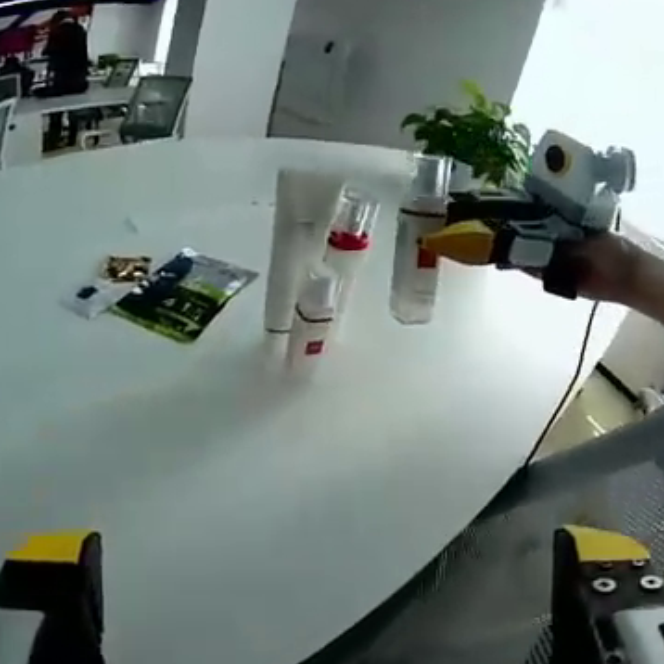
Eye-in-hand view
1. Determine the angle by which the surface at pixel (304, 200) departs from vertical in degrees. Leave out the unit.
7
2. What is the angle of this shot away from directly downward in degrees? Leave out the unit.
53
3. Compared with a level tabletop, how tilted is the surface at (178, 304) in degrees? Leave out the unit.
1
